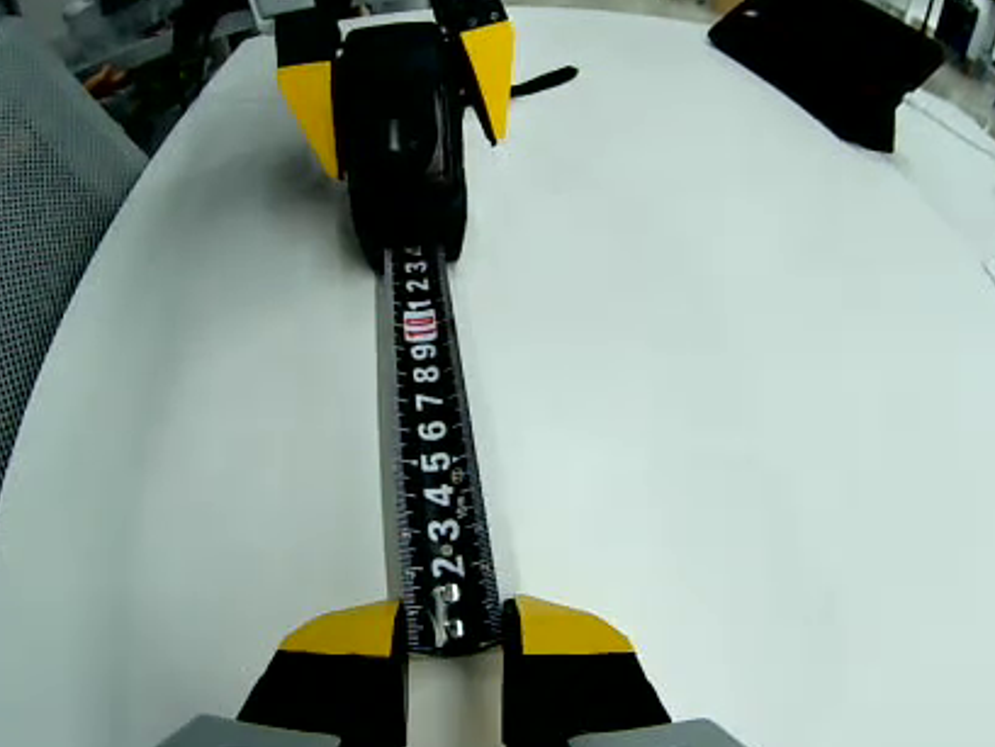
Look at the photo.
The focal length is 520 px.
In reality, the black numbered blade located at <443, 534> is 0.9 in wide.
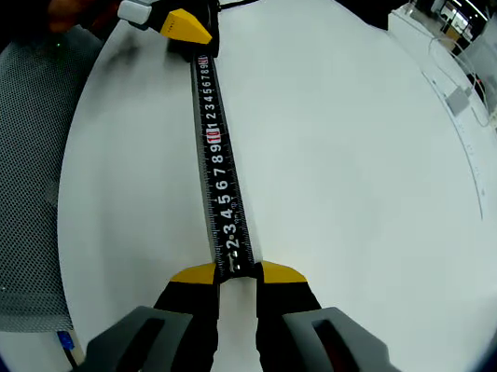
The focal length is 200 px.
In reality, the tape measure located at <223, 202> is 0.9 in wide.
